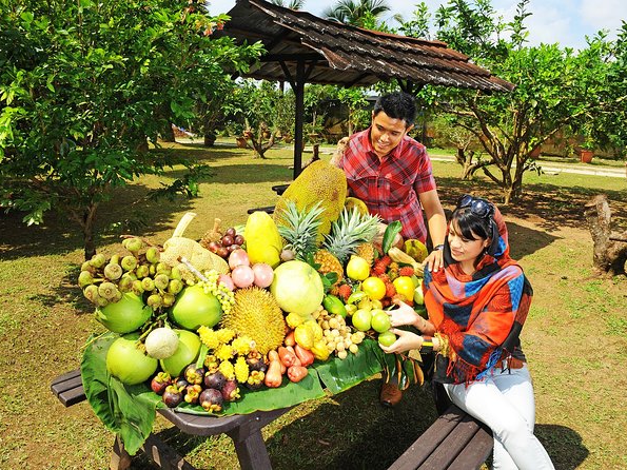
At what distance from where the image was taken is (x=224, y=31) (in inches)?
262

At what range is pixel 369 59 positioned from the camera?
6155 mm

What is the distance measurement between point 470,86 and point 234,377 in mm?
6722

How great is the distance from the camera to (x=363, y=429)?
11.4ft

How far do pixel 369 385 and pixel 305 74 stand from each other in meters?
5.19

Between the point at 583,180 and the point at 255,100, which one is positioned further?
the point at 255,100

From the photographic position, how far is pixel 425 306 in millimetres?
2797

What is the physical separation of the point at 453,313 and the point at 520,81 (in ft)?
26.5

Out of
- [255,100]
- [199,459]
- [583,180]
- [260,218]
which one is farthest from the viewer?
[255,100]

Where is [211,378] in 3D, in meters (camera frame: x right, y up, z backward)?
(-0.40, -0.56, -1.83)

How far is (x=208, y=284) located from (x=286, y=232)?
2.14 ft

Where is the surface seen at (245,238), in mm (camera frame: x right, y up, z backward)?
(-351, -19, -2399)

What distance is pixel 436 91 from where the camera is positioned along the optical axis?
10.9 metres

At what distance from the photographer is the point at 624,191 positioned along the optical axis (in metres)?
14.9

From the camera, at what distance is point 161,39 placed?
171 inches

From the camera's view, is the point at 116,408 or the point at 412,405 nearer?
the point at 116,408

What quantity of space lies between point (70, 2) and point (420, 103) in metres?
8.81

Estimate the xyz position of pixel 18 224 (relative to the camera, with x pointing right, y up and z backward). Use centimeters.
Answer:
(-535, 18, -850)

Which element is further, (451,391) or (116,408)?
(451,391)

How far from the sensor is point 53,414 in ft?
11.5

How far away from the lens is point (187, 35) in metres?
4.42

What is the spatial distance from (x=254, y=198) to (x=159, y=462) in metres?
8.93

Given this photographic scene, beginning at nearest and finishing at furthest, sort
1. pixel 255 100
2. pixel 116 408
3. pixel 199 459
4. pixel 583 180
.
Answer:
1. pixel 116 408
2. pixel 199 459
3. pixel 583 180
4. pixel 255 100
